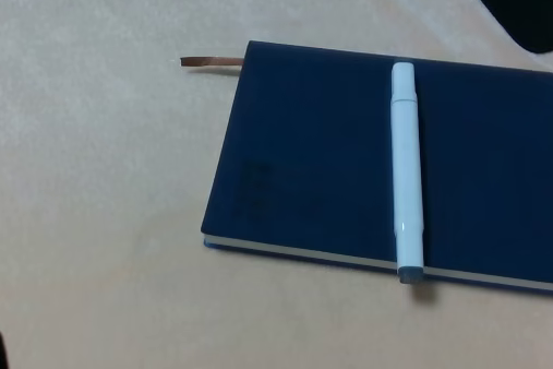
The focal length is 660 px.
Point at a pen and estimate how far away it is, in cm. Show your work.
Location: (405, 170)
Edges: (392, 173), (421, 172)
Span in pixels = √((421 - 392)² + (173 - 172)²) = 29 px
Real span ≈ 1.6 cm
Distance = focal length × real span / span in pixels = 660 × 1.6 / 29 = 36.4 cm
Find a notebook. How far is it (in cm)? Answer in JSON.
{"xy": [308, 159], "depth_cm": 39.4}
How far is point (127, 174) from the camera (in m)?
0.410
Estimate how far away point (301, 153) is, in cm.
39.7
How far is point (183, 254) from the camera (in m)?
0.379
